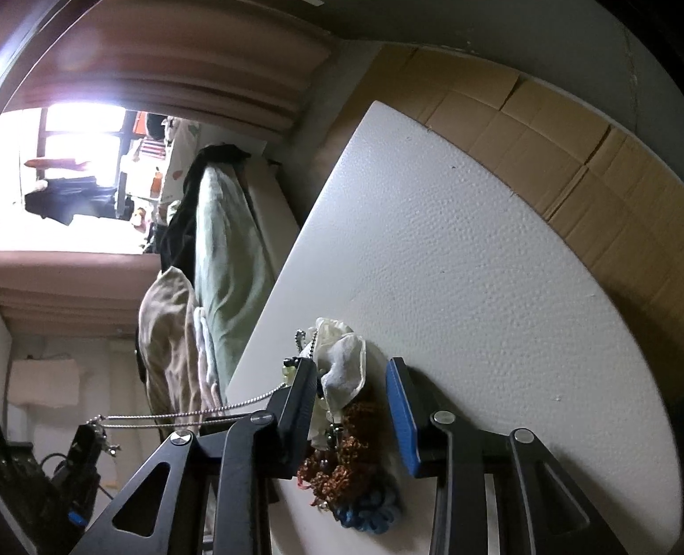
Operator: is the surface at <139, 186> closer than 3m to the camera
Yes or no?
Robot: Yes.
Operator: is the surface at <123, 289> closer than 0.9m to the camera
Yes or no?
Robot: No.
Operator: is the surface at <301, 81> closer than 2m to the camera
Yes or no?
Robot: Yes.
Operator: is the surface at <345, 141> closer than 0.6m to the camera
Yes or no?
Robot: No.
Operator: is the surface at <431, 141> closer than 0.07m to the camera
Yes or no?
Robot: No.
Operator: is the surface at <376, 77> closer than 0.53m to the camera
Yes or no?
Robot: No.
